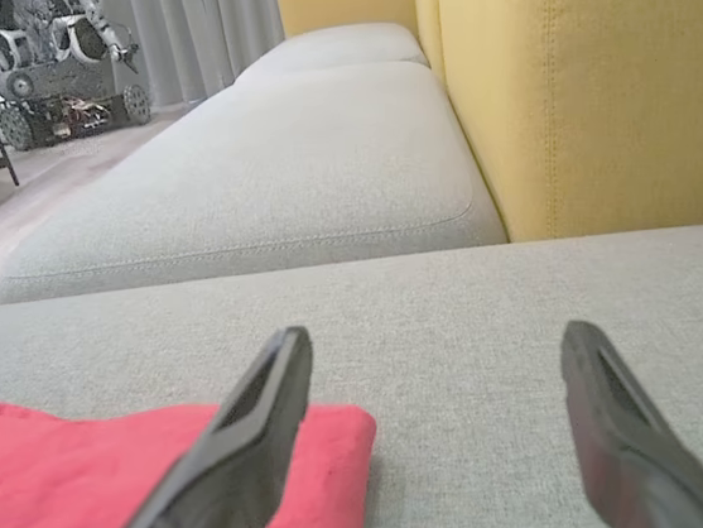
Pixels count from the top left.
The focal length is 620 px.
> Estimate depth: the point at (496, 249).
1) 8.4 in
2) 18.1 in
2) 18.1 in
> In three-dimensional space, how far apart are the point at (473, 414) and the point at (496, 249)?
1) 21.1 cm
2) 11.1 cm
1) 21.1 cm
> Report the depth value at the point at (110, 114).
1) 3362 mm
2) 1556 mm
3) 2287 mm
1) 3362 mm
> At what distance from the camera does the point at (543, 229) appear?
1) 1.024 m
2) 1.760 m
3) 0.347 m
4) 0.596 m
4) 0.596 m
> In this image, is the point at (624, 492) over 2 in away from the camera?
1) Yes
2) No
1) Yes
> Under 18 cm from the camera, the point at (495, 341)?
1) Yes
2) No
2) No
